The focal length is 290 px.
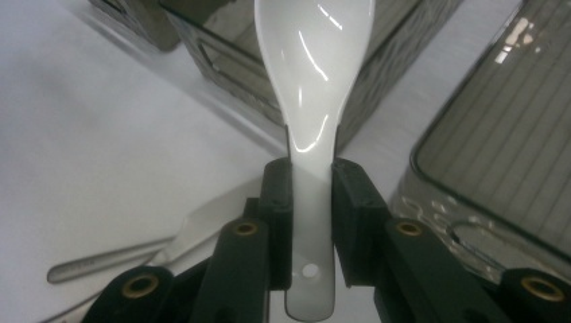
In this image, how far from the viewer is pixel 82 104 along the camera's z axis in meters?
0.276

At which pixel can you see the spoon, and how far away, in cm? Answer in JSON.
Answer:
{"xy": [315, 74], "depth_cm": 8.8}

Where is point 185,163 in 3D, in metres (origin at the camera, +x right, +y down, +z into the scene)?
(-0.080, 0.002, 0.234)

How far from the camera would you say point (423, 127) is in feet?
0.711

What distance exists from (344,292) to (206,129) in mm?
161

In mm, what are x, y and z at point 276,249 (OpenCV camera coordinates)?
(-2, 21, 71)

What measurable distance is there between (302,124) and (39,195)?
26.3cm

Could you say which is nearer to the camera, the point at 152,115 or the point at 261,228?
the point at 261,228

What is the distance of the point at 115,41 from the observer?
1.004 ft

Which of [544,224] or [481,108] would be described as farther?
[481,108]

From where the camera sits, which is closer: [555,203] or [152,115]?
[555,203]

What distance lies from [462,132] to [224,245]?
0.209m

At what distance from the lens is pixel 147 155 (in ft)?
0.795

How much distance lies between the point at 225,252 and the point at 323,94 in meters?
0.053

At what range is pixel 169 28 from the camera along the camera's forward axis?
0.271 metres

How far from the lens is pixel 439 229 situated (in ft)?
0.522

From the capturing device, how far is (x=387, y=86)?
0.700 ft

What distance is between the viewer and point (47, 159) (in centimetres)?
25.6
